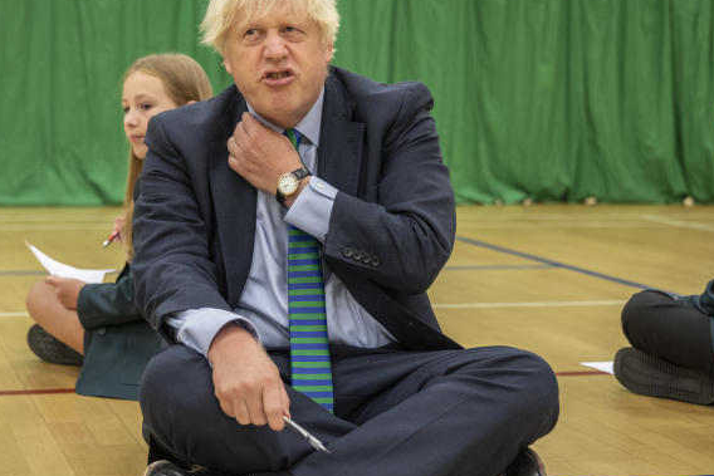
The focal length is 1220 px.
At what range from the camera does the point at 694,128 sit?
839 cm

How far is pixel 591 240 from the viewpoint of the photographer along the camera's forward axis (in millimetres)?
6274

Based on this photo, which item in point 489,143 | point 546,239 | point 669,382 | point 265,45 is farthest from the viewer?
point 489,143

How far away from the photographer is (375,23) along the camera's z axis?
778 cm

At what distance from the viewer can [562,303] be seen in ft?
14.3

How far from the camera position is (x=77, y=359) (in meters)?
3.18

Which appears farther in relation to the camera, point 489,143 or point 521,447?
point 489,143

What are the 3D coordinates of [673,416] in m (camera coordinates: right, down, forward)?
(0.73, 0.41, 2.84)

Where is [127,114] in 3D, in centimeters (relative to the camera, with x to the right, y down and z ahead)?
(-56, -30, 294)

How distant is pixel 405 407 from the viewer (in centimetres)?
192

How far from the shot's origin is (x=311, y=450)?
1917 millimetres

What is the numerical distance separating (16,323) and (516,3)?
5.14 metres

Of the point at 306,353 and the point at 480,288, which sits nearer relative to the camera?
the point at 306,353

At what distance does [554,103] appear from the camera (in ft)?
26.8

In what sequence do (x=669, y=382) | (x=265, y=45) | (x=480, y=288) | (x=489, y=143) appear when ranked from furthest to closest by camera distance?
1. (x=489, y=143)
2. (x=480, y=288)
3. (x=669, y=382)
4. (x=265, y=45)

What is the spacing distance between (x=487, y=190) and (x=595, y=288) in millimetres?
3388

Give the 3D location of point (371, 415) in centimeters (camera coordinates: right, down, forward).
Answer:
(2, 30, 204)

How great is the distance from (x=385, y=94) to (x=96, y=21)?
5448 millimetres

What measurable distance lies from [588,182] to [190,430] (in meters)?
6.72

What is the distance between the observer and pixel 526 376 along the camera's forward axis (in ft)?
6.42

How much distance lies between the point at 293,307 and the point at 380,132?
335 mm

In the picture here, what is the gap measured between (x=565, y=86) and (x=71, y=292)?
572 cm

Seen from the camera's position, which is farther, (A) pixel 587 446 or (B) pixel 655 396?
(B) pixel 655 396
